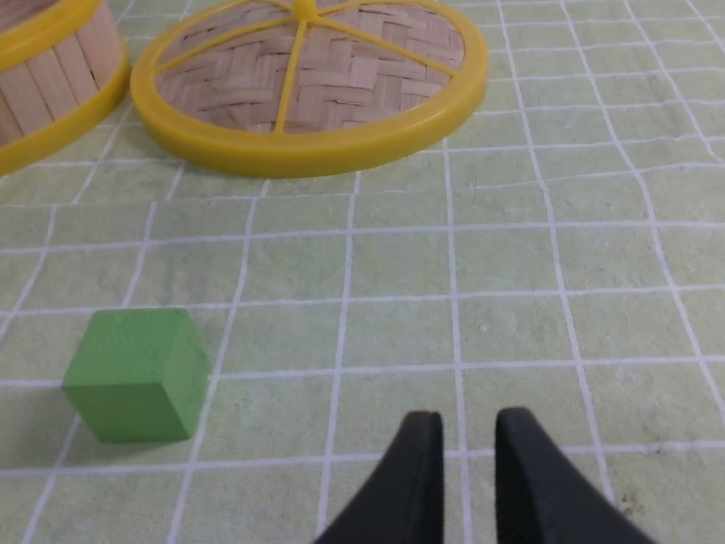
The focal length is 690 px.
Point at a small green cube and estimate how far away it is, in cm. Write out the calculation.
Location: (137, 373)
Edge pixels: (64, 375), (208, 375)
Apparent size = 208 - 64 = 144 px
Physical size: about 5.0 cm
Distance from the camera = focal length * physical size / apparent size = 690 * 5.0 / 144 = 24.0 cm
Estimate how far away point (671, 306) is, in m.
0.295
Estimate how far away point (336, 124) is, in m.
0.375
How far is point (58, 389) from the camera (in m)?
0.271
